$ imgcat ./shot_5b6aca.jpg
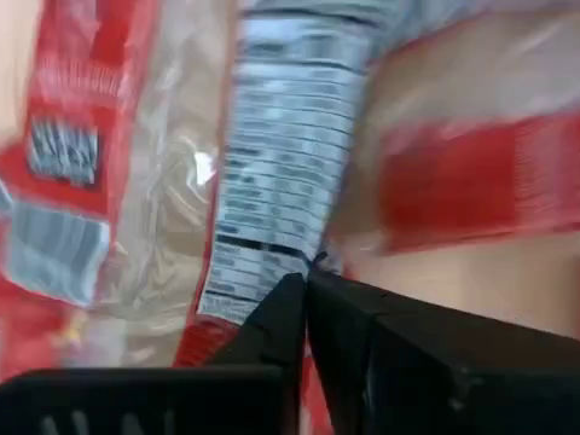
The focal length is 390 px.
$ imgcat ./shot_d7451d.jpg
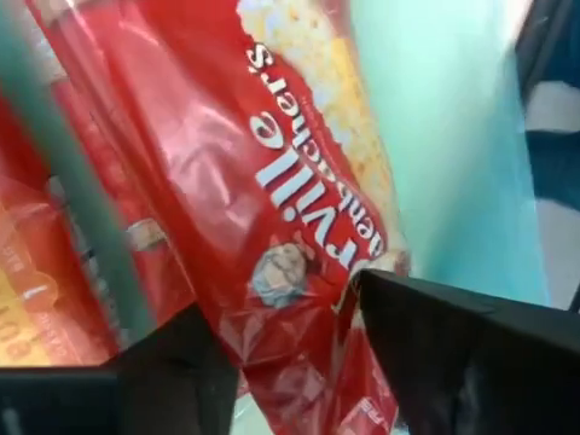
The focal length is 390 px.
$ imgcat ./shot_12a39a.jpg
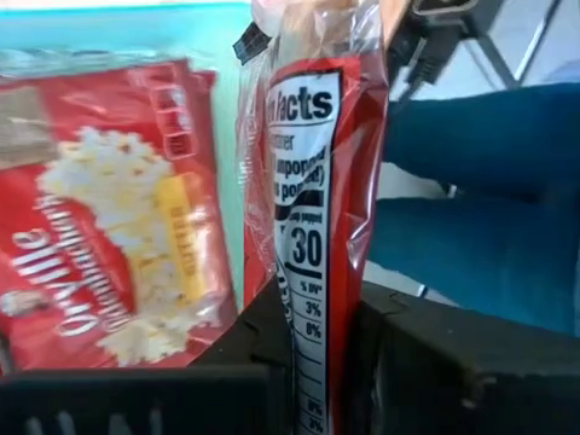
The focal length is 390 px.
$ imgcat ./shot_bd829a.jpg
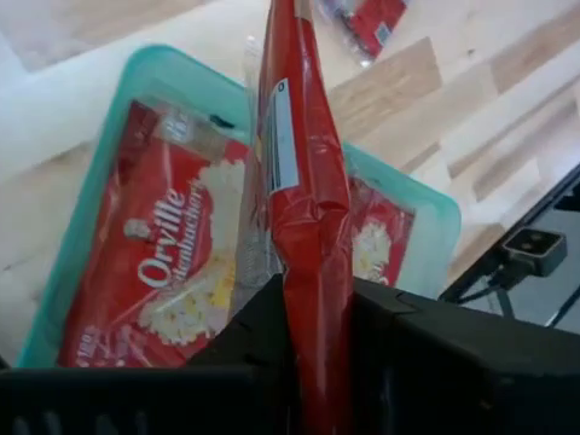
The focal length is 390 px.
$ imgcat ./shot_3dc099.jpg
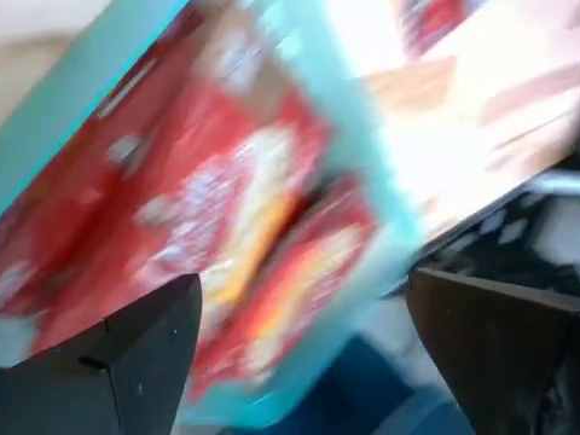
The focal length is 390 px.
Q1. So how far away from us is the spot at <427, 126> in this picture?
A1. around 37.5 centimetres

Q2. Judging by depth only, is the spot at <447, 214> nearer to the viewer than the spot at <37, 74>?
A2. no

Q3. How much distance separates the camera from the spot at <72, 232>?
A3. around 15.1 centimetres

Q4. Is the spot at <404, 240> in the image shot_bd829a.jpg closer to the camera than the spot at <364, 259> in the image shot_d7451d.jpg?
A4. no

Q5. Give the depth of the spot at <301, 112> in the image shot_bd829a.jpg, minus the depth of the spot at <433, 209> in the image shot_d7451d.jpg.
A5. -11.8 centimetres

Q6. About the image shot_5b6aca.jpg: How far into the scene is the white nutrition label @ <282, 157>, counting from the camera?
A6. around 12.8 centimetres

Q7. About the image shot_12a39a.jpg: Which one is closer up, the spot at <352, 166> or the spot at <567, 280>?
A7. the spot at <352, 166>

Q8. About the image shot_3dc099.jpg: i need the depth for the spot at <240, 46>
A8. around 14.7 centimetres

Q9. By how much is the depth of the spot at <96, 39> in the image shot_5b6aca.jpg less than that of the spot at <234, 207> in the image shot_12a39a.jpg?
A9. 3.2 centimetres

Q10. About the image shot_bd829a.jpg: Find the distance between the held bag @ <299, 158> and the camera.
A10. around 8.3 centimetres

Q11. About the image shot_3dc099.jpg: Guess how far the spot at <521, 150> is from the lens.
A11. around 56.3 centimetres

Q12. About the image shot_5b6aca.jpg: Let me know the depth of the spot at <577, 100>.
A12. around 13.0 centimetres

